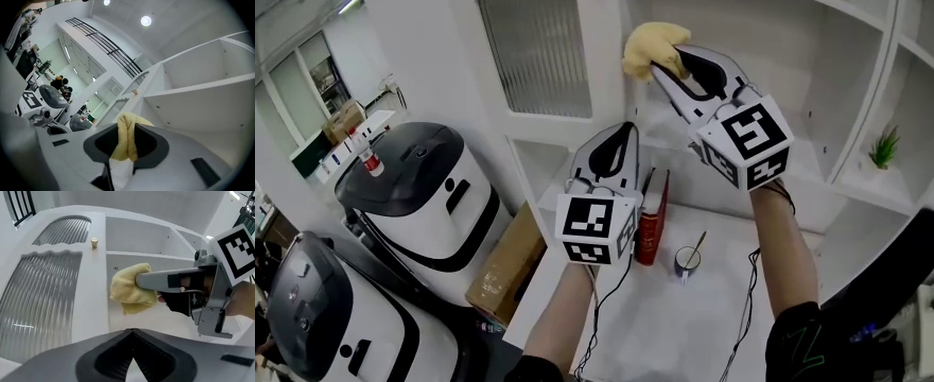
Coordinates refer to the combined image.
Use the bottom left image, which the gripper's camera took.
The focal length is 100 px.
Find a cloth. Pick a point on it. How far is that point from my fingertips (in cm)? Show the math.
Where the fingertips would meet: pixel (136, 323), depth ≈ 11.0 cm
Cloth: pixel (132, 287), depth ≈ 17.3 cm
Forward = object depth - fingertip depth = 17.3 - 11.0 = 6.3 cm
Right of the fingertips ≈ -0.4 cm
Down from the fingertips ≈ -3.6 cm
Straight-line distance = sqrt(forward^2 + right^2 + down^2) = sqrt(6.3^2 + (-0.4)^2 + (-3.6)^2) = 7.3 cm
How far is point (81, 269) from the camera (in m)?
0.20
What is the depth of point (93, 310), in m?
0.15
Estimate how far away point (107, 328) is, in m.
0.14
